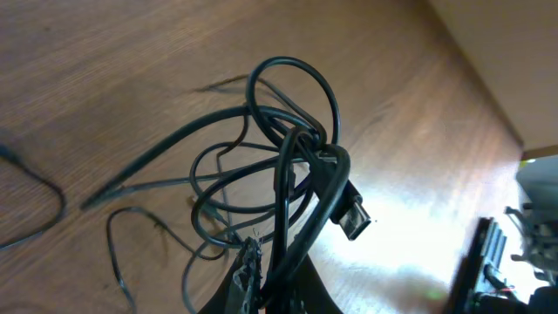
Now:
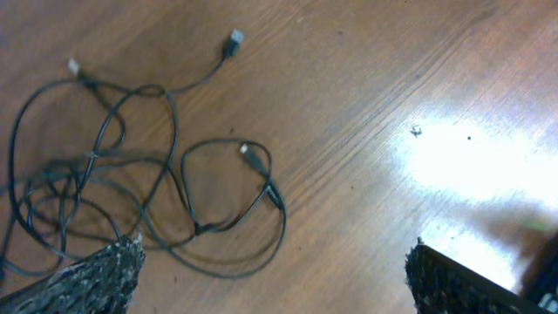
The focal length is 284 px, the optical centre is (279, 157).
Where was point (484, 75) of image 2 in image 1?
[381, 166]
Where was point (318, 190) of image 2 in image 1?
hidden
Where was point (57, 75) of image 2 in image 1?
out of view
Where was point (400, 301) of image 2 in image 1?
out of view
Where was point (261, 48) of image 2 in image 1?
[191, 140]
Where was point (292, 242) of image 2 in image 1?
out of view
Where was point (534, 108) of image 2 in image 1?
[419, 193]
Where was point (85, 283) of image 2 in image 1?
on the gripper
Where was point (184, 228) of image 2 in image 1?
out of view
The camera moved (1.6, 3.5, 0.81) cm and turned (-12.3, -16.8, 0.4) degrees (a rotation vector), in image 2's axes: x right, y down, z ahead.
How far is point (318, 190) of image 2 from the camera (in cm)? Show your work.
Same point in image 1: hidden, so can't triangulate
Depth by eye ≈ 34.2 cm
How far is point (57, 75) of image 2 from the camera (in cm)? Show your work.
Same point in image 1: out of view, so can't triangulate
Depth by eye ≈ 29.1 cm
